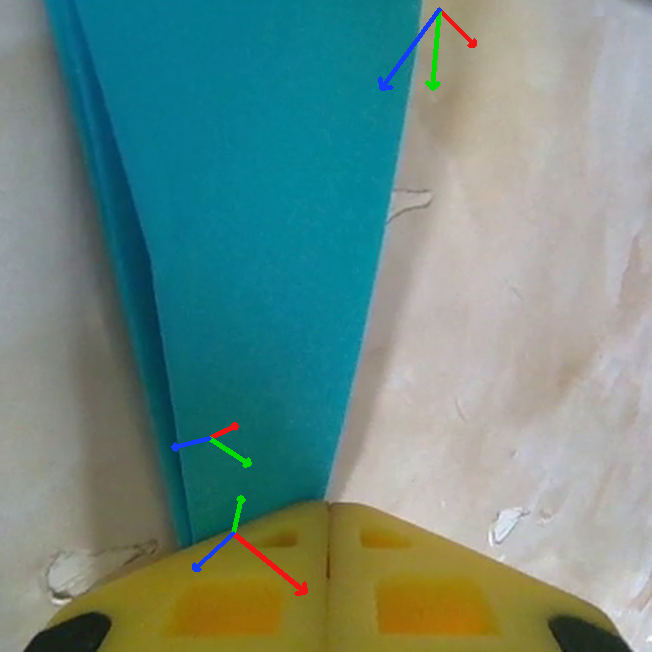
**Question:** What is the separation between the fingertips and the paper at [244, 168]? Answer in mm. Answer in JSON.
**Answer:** {"answer_mm": 51}

